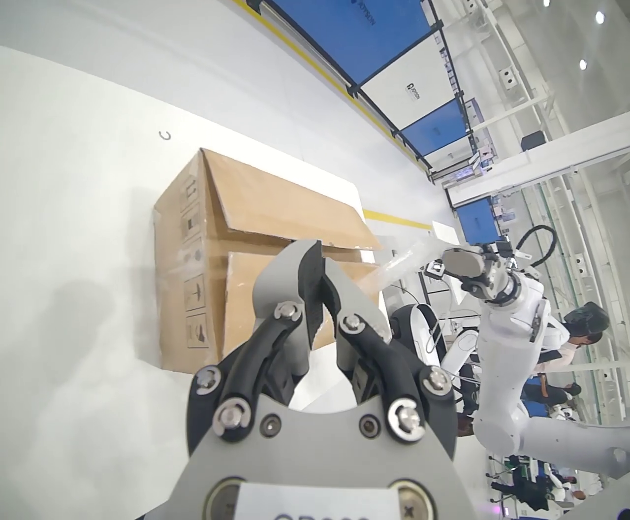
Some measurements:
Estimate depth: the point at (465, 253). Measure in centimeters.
Approximately 33.5 cm.
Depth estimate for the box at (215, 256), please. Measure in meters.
0.232 m, roughly.
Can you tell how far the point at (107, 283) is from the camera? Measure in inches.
Somewhere near 11.0 in.
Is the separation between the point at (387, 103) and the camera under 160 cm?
no
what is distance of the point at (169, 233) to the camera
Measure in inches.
Roughly 11.6 in from the viewpoint.
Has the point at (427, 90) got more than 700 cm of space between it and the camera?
no
